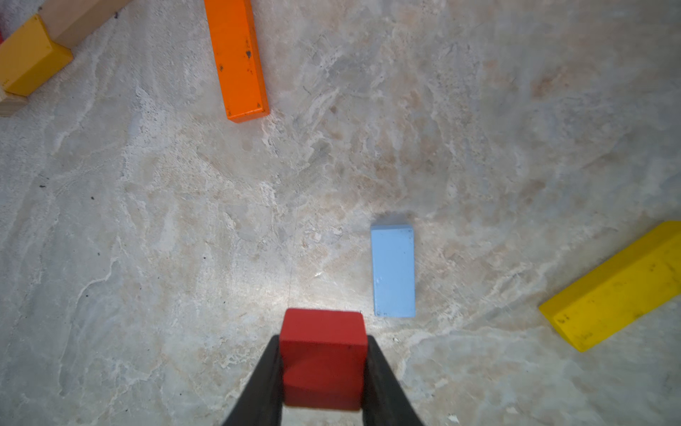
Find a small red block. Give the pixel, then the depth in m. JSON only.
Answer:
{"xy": [322, 365], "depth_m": 0.081}

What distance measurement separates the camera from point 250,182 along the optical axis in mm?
191

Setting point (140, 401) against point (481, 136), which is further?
point (140, 401)

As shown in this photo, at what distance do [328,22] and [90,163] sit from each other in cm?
22.9

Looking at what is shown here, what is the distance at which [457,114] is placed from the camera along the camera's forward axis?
16.3 cm

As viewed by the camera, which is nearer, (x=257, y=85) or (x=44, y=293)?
(x=257, y=85)

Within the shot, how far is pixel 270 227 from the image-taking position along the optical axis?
0.193 m

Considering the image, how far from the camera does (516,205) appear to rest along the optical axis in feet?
0.542

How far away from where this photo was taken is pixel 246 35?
0.163m

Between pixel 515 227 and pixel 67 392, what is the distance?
1.456ft

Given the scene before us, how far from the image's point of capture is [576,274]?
0.543 feet

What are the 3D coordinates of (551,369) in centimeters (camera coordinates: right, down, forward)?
(16.7, 10.8, 17.6)

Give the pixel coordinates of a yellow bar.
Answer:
[612, 291]

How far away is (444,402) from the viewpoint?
0.625 feet

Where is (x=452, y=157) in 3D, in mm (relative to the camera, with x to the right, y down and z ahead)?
(89, -37, 167)

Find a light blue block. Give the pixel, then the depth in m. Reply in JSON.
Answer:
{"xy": [393, 271], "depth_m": 0.168}

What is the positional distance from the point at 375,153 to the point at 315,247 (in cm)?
8.1

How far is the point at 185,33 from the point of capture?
18.3 centimetres

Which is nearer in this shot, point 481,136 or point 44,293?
point 481,136

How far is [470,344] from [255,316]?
0.173 m
